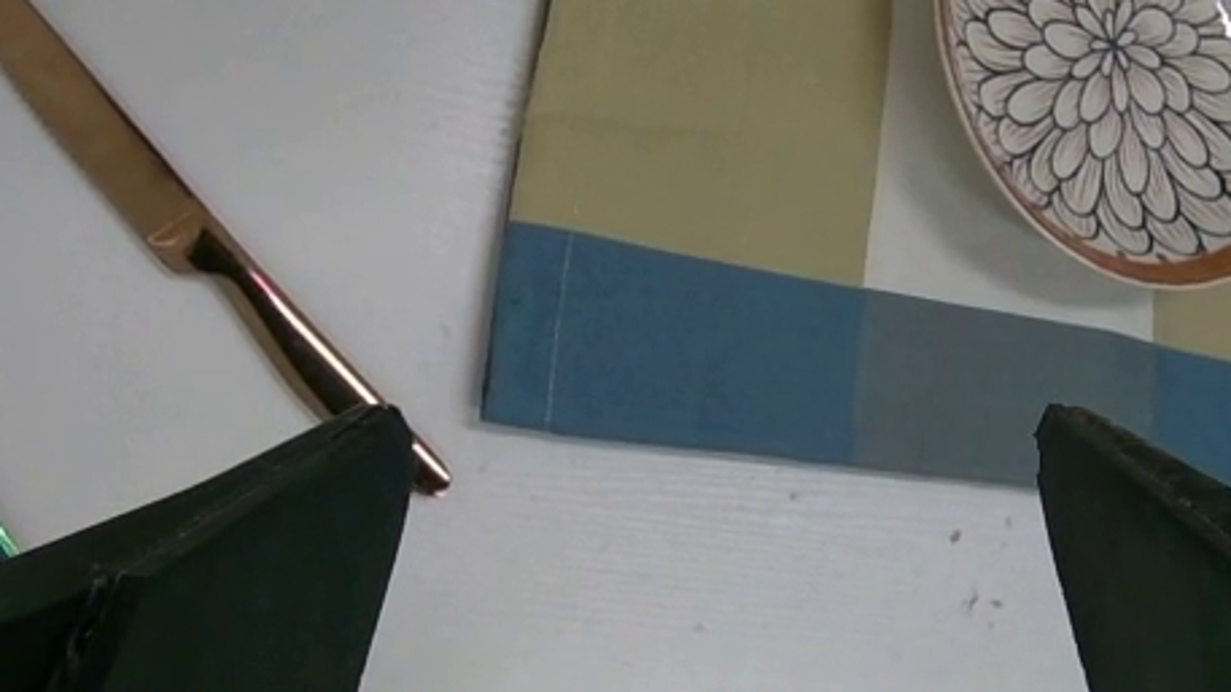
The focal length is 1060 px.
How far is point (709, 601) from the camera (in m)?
0.368
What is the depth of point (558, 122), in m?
0.350
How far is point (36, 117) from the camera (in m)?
0.297
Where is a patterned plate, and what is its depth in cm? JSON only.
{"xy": [1140, 9], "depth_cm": 43.8}
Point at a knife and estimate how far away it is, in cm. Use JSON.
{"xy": [68, 98], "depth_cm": 30.0}
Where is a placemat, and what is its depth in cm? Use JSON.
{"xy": [769, 259], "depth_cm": 37.6}
